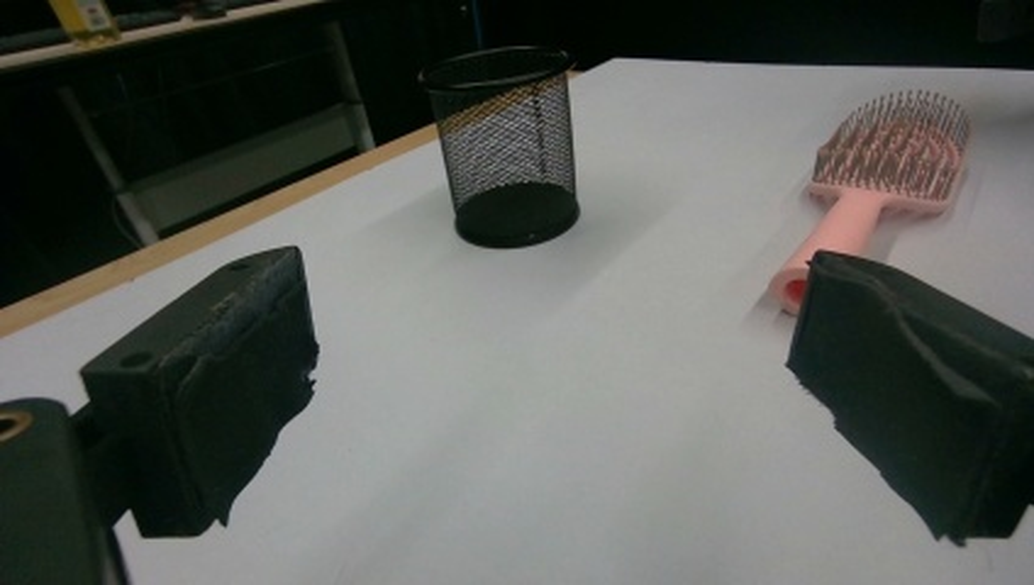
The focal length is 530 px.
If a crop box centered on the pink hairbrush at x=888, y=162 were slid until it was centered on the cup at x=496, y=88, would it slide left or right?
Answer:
left
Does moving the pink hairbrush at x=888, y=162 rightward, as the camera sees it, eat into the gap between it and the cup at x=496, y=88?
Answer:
no
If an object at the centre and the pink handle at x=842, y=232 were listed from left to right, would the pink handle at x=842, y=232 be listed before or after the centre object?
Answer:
after
